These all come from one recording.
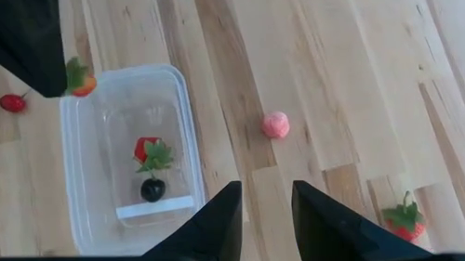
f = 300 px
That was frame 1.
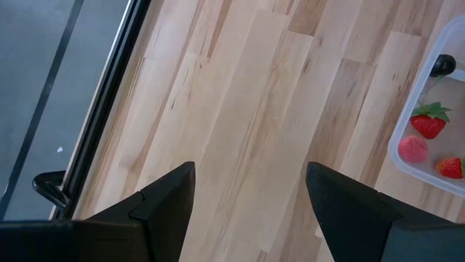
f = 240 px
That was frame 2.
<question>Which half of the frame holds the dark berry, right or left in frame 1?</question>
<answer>left</answer>
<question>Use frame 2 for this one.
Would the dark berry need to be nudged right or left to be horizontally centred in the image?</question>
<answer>left</answer>
